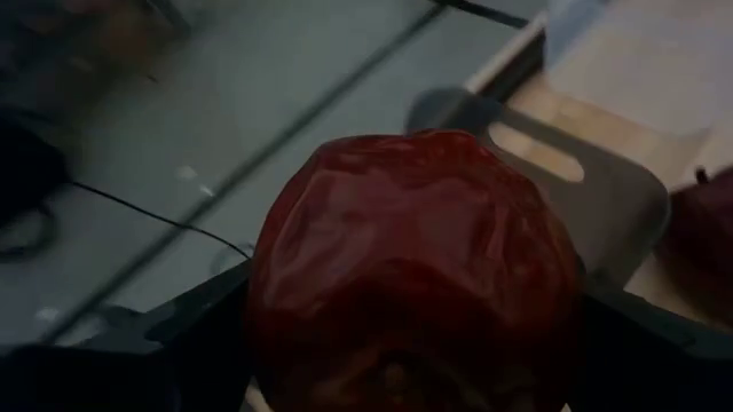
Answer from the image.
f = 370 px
- In this picture, how far from the camera is the spot at (384, 301)? Reply in plain English.
- 0.066 m, roughly.
- Say whether the dark red apple-like fruit at pixel (412, 269) is located less than 0.044 m from the camera that shot this. (Use skip if it's out of view.)
- No.
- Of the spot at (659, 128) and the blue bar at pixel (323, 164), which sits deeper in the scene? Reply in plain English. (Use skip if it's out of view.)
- skip
- What is the distance between the camera and the spot at (580, 295)? Reply in plain English.
- That's 0.079 m.
